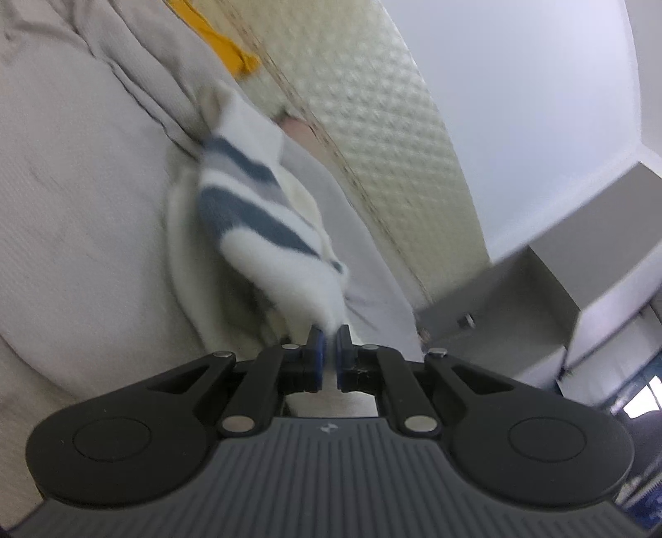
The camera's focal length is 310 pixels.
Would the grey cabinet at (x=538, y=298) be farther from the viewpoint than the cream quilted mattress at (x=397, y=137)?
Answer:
Yep.
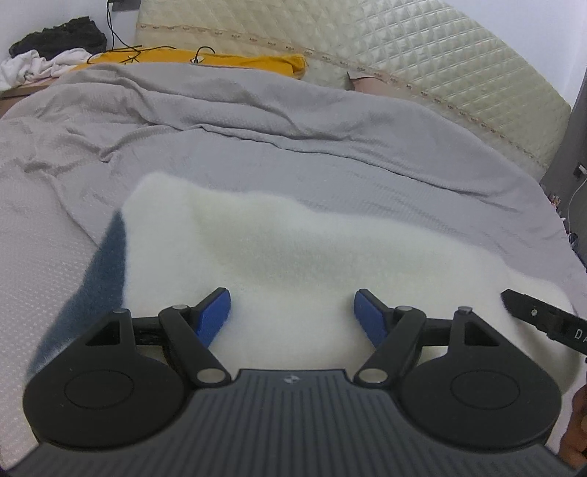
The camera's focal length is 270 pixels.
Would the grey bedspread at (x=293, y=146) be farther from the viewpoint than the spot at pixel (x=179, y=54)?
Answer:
Nope.
